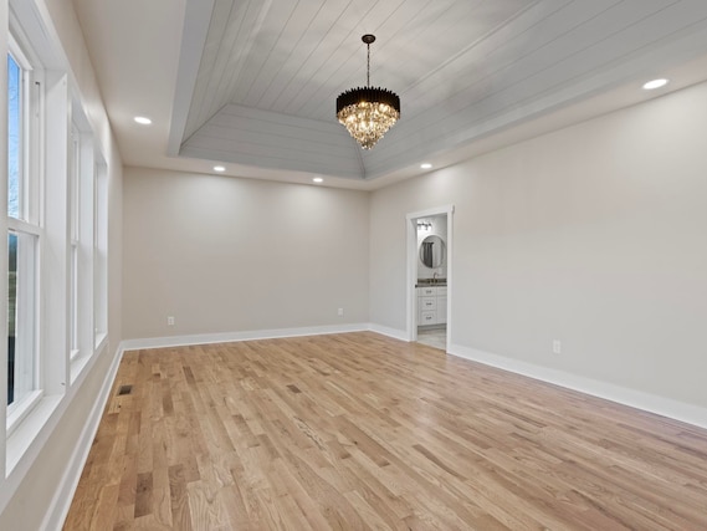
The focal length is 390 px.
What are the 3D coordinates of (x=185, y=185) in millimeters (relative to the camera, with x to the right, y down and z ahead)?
(-2503, -1189, 5843)

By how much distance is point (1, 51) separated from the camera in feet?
3.70

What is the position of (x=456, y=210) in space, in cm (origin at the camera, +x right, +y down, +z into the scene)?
(141, -75, 529)

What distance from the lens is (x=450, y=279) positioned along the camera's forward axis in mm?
5363

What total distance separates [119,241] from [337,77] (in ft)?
11.0

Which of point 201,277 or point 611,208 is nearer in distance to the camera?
point 611,208

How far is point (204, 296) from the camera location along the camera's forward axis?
5.97m

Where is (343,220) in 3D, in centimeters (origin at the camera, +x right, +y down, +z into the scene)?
(-17, -81, 703)

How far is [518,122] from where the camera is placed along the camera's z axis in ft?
12.5

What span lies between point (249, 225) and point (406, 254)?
8.47ft

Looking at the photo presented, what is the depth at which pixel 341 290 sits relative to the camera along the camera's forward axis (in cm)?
701

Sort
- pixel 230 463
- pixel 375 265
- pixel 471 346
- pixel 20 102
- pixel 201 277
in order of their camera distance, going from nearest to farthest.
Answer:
pixel 20 102 → pixel 230 463 → pixel 471 346 → pixel 201 277 → pixel 375 265

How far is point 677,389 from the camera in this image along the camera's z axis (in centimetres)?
307

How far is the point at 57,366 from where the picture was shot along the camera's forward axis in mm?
1898

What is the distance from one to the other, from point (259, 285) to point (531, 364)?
414cm

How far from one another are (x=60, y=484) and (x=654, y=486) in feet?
10.0

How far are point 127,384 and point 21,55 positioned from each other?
10.3ft

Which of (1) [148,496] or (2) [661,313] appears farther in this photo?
(2) [661,313]

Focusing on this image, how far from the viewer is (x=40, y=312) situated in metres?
1.80

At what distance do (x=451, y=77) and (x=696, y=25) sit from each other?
2.01 m

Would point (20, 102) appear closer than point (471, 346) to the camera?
Yes

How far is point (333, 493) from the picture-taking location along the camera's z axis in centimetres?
205

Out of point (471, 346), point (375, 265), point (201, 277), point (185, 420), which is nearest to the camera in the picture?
point (185, 420)
